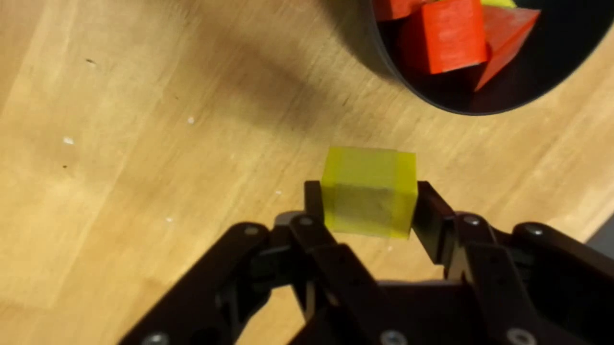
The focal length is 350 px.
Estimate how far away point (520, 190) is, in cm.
34.7
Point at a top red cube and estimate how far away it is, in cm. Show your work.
Location: (455, 38)
Opposite edges: (399, 42), (485, 31)
Size in the image = sqrt((485 - 399)^2 + (42 - 31)^2) = 87 px
Real size ≈ 5.3 cm
Distance from the camera = focal length * real size / size in the image = 350 * 5.3 / 87 = 21.3 cm
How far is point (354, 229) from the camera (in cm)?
15.7
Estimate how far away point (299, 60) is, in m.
0.25
